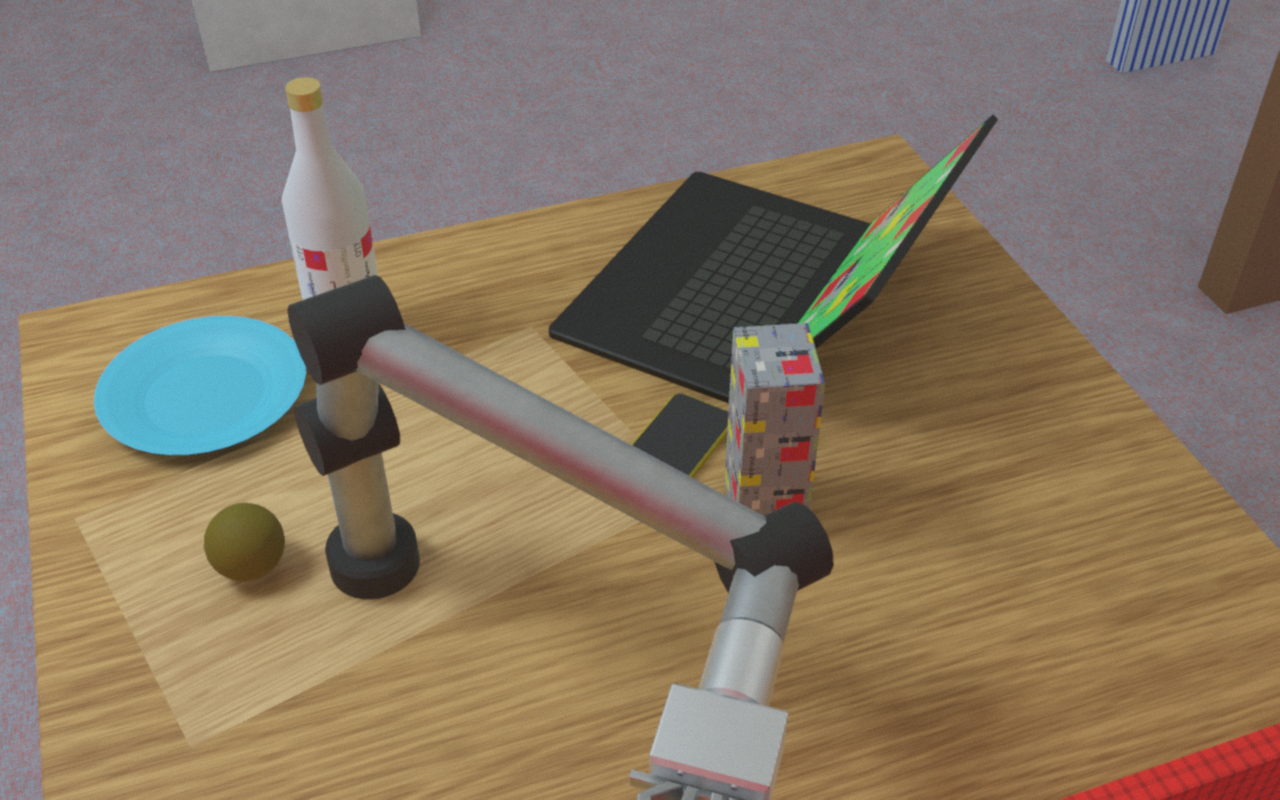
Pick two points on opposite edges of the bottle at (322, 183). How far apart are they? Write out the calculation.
Real span ≈ 6.8 cm
Edges: (283, 192), (356, 177)
Span in the image = √((356 − 283)² + (192 − 177)²) = 75 px
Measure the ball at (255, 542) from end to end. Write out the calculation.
Real span ≈ 6.5 cm
Edges: (204, 542), (284, 542)
Span in the image = 284 − 204 = 80 px
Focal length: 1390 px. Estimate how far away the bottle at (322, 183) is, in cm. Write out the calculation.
Depth = focal length × real span / span in the image = 1390 × 6.8 / 75 = 126.0 cm
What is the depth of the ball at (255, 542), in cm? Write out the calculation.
Depth = focal length × real span / span in the image = 1390 × 6.5 / 80 = 112.9 cm
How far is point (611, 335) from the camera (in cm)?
141.9
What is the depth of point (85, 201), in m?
3.11
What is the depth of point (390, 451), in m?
1.31
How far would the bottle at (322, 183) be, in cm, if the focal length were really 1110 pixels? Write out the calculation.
Depth = focal length × real span / span in the image = 1110 × 6.8 / 75 = 100.6 cm
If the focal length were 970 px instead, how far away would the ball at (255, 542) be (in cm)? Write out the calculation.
Depth = focal length × real span / span in the image = 970 × 6.5 / 80 = 78.8 cm
